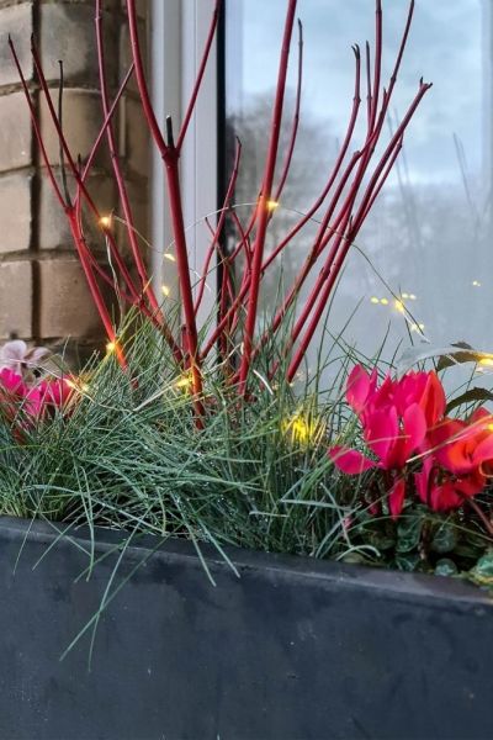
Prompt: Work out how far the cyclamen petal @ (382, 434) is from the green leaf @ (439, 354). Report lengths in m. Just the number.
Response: 0.059

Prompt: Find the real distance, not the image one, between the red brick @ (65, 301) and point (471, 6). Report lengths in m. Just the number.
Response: 0.534

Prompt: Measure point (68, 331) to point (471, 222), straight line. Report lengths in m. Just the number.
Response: 0.453

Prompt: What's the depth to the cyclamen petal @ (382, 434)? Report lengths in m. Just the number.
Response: 0.539

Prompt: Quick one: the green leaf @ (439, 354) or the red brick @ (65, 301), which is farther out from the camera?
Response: red brick

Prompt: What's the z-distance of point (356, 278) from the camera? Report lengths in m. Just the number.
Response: 1.215

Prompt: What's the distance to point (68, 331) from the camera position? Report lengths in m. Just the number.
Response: 1.035

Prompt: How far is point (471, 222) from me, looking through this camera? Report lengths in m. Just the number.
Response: 1.182

